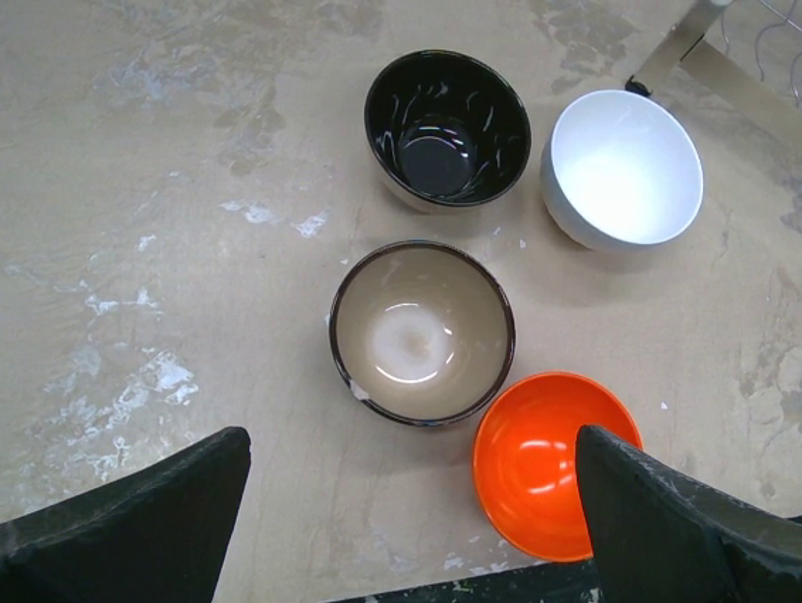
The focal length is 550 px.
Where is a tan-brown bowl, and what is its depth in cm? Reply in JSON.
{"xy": [421, 327], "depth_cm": 37.6}
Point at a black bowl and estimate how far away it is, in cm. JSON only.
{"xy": [449, 135], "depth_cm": 40.7}
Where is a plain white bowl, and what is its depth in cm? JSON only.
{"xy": [622, 170], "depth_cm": 42.2}
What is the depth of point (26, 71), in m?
0.361
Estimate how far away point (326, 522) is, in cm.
34.7
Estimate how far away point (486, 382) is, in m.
0.338
